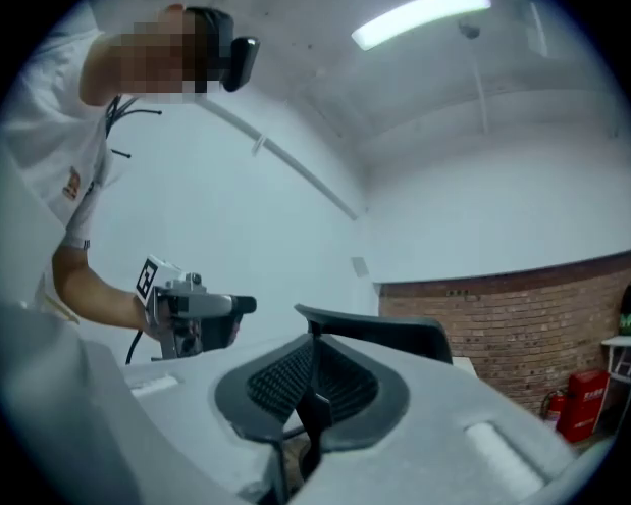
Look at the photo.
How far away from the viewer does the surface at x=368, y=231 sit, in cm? 193.2 centimeters or so.
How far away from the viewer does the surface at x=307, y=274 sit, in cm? 122.0 centimeters or so.
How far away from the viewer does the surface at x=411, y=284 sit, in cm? 146.9 centimeters or so.
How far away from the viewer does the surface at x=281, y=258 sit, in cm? 107.3 centimeters or so.
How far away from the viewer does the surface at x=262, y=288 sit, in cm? 94.2 centimeters or so.
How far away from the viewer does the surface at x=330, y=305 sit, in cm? 136.3 centimeters or so.
